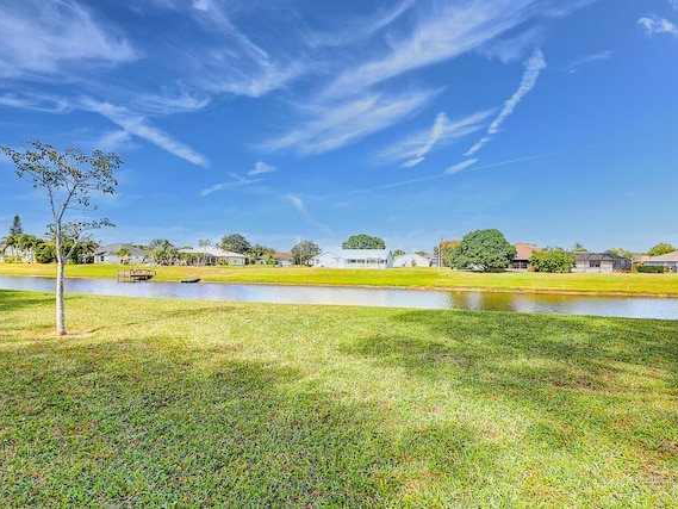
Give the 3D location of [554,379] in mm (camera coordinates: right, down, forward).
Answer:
(2597, 1513, 4271)

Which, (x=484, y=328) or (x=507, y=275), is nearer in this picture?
(x=484, y=328)

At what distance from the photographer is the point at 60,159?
641 centimetres

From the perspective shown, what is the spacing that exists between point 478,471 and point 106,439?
2.80 m

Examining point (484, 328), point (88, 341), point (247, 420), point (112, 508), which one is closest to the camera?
point (112, 508)

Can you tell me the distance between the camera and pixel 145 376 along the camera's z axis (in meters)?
4.29

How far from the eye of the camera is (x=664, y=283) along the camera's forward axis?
99.1ft

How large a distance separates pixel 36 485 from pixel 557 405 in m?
4.23

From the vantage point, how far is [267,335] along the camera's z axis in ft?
22.1

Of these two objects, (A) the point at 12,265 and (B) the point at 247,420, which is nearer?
(B) the point at 247,420

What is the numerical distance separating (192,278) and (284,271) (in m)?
12.0

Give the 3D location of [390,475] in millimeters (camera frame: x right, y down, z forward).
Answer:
(341, 1470, 2358)

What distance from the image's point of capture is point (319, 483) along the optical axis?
2.26m

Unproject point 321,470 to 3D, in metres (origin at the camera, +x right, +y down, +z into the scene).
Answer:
(-0.12, 1.46, 2.39)

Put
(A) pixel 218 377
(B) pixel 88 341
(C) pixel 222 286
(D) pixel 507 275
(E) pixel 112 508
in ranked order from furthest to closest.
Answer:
(D) pixel 507 275
(C) pixel 222 286
(B) pixel 88 341
(A) pixel 218 377
(E) pixel 112 508

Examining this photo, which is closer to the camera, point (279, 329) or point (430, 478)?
point (430, 478)

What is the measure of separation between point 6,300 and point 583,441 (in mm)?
15942

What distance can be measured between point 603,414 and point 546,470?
1382mm

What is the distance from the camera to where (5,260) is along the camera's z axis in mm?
67597

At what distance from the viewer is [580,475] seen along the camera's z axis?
2.36 metres

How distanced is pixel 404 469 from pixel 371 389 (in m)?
1.48

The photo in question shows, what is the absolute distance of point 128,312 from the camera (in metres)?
9.51

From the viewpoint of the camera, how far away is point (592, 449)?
2.66 m
